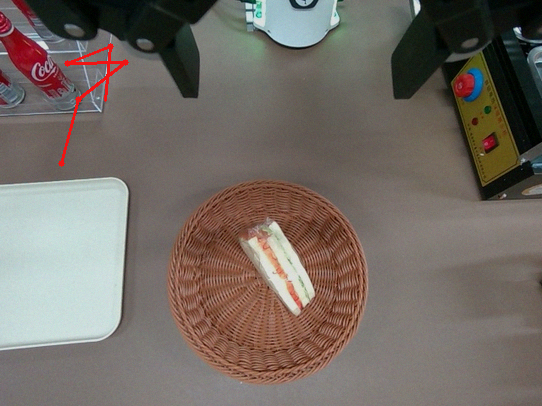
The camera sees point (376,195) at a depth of 0.587 m.
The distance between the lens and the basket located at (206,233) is 0.526 m.
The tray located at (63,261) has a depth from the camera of 0.529 m.
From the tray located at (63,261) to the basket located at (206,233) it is 0.239 m.
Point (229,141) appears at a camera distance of 0.616 m.
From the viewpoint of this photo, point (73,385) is 0.470 m away.
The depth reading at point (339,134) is 0.629 m.
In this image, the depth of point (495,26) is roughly 0.100 m.
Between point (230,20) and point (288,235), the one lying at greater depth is point (230,20).
